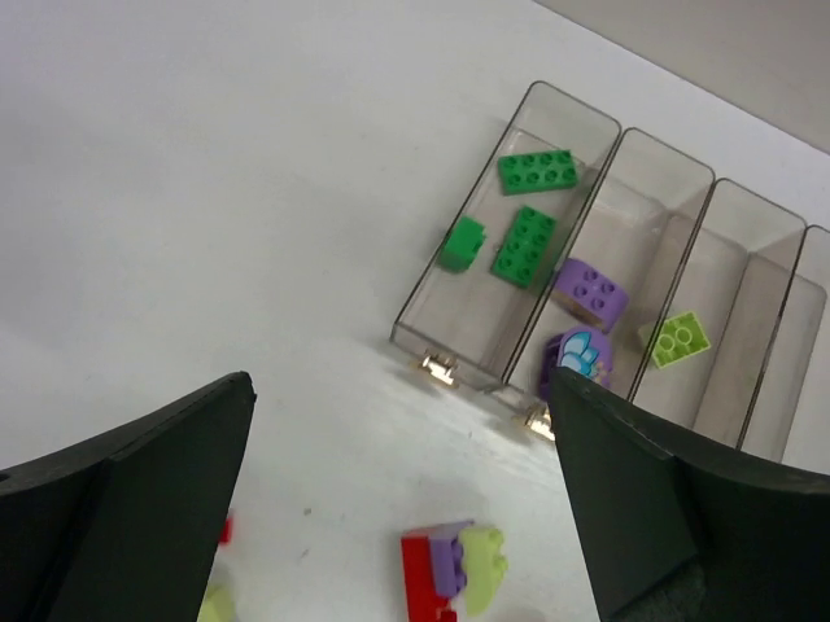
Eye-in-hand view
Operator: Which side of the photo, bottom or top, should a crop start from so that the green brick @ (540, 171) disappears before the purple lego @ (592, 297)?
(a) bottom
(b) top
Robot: (b) top
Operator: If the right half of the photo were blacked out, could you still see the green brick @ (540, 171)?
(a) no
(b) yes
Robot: (a) no
